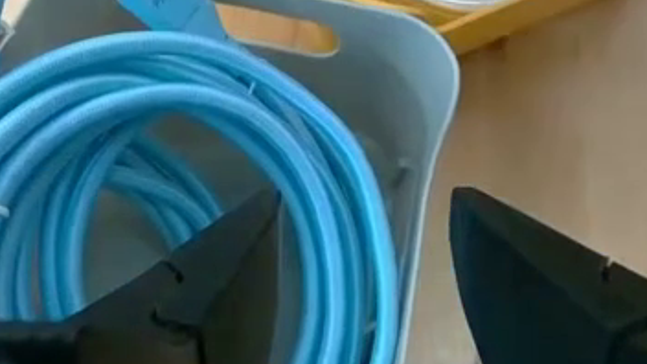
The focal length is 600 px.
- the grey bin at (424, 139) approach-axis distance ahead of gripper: 8 cm
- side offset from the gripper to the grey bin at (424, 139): right 3 cm
